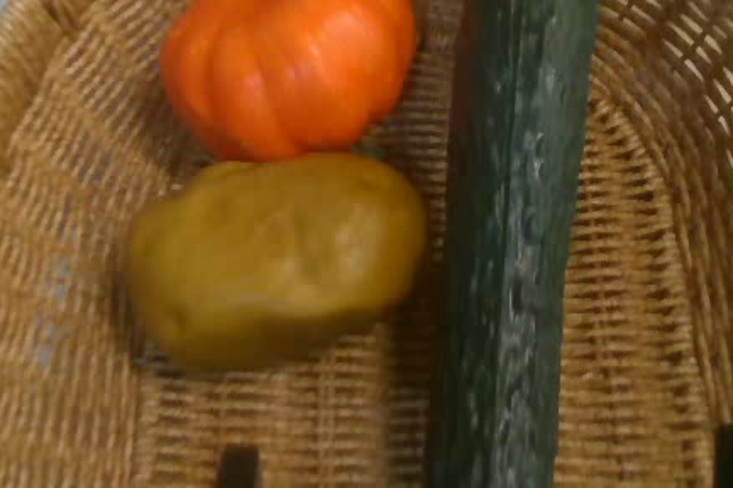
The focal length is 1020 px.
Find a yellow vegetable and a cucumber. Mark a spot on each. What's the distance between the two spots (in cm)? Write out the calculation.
Yellow vegetable: pixel (270, 260), depth ≈ 28.8 cm
Cucumber: pixel (525, 44), depth ≈ 24.4 cm
Offset across the image ≈ 7.9 cm
Depth offset = 28.8 − 24.4 = 4.4 cm
Straight-line distance = √(offset across the image² + depth offset²) = √(7.9² + 4.4²) = 9.0 cm
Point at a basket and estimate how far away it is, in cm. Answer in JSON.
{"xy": [44, 426], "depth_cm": 30.2}
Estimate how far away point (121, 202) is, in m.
0.350
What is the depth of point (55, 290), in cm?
32.1
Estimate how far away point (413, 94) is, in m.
0.361
